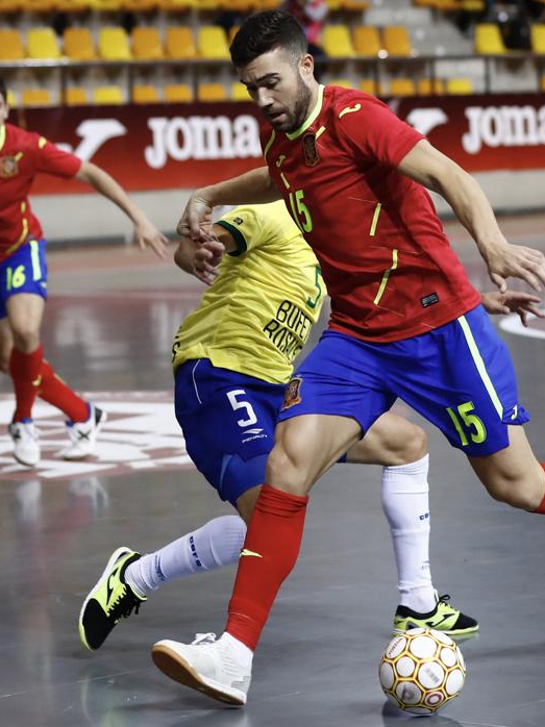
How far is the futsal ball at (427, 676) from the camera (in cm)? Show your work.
Edges: (378, 671), (466, 671)
Physical size ~ 24.5 cm
Size in pixels = 466 - 378 = 88 px
Focal length ~ 2020 px
Depth = focal length * physical size / size in pixels = 2020 * 24.5 / 88 = 562.4 cm
